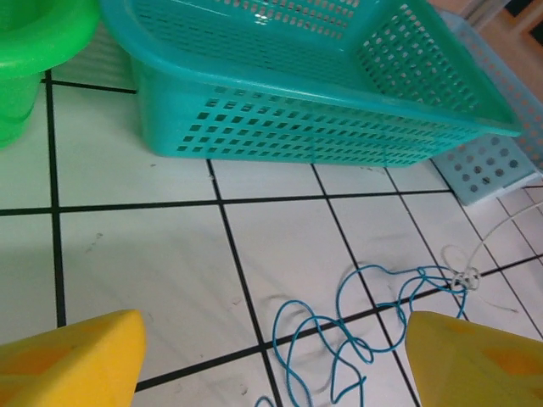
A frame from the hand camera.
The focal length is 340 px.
Tell the distance of the fingers tips to the green basket at pixel (42,31). Use centimeters. about 13.0 centimetres
How far ahead of the fingertips, in the direction they point, is the light-blue basket at pixel (490,165)? Use centimeters. about 27.1 centimetres
lateral/vertical alignment correction for the teal basket at pixel (404,67)
Use centimeters. right 15.3 centimetres / up 4.4 centimetres
how far forward must the claw go to be level with the teal basket at pixel (404,67)
Use centimeters. about 35.1 centimetres
how much do we shift the wrist sideways to center the fingers on the light-blue basket at pixel (490,165)
Use centimeters. right 23.4 centimetres
